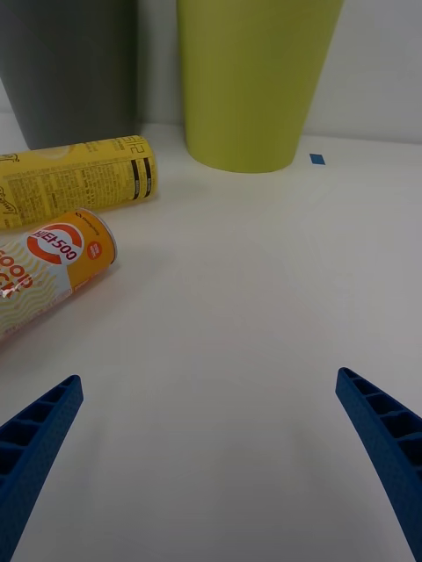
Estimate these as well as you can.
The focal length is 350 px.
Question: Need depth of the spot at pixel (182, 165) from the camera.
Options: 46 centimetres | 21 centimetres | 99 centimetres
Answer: 46 centimetres

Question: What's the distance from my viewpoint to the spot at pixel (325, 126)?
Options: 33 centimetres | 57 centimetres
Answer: 57 centimetres

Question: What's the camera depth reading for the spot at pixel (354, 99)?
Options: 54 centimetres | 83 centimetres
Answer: 54 centimetres

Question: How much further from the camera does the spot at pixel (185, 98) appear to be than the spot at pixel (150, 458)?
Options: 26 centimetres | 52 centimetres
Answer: 26 centimetres

